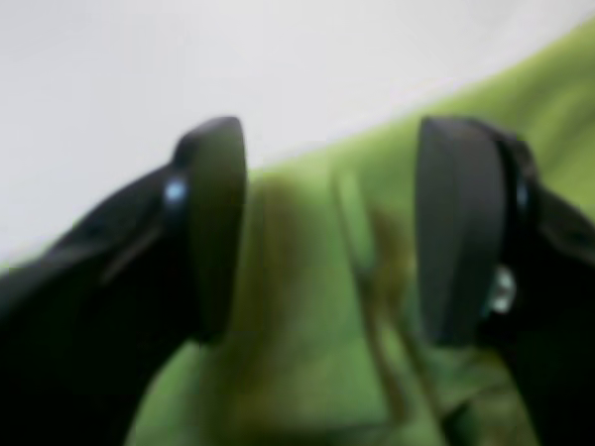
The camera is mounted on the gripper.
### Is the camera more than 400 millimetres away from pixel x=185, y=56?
No

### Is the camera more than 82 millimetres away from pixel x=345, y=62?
Yes

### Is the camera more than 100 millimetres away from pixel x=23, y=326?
No

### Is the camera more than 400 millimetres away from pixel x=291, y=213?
No

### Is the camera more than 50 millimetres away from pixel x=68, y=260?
Yes

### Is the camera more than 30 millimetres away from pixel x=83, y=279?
Yes

